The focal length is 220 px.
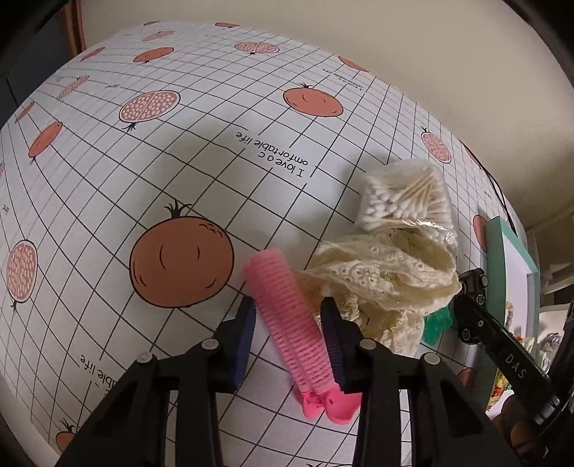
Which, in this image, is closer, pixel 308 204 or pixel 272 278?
pixel 272 278

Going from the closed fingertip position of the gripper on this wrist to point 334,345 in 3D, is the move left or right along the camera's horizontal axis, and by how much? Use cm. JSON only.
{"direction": "right", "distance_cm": 2.0}

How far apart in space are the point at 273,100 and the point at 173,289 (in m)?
0.202

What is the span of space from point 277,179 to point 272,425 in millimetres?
174

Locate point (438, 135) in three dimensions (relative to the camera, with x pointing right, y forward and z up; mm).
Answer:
(253, 266, 186)

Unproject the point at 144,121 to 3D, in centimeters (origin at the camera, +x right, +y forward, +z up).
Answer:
(-13.7, 15.5, 12.3)

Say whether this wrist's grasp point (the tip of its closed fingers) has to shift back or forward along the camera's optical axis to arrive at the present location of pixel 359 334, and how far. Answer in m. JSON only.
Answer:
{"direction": "back", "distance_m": 0.049}

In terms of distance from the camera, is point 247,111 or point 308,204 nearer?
point 308,204

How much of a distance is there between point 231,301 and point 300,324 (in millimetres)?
46

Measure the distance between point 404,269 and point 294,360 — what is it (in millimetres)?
74

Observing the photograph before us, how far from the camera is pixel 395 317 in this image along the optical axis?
0.107 m

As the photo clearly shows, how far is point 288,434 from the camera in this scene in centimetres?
10.6

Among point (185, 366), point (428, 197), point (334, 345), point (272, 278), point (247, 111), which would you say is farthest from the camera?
point (247, 111)

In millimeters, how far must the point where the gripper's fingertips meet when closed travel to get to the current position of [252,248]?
42

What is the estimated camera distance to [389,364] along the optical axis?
2.43 inches

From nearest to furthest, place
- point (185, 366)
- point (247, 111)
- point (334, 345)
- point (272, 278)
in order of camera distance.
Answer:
point (185, 366)
point (334, 345)
point (272, 278)
point (247, 111)

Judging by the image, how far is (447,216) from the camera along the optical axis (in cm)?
12.6

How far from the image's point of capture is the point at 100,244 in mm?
116

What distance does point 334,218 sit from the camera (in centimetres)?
16.2

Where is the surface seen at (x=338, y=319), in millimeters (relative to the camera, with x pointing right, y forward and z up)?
(23, 92, -32)

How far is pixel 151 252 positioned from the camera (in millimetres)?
125

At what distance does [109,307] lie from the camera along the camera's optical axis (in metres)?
0.106

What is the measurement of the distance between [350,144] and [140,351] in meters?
0.244

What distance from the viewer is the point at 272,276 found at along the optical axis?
10.8 cm

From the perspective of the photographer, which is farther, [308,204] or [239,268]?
[308,204]

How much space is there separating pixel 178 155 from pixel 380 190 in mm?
155

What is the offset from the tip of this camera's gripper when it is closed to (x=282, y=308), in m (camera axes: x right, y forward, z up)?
(-0.001, -0.025, 0.005)
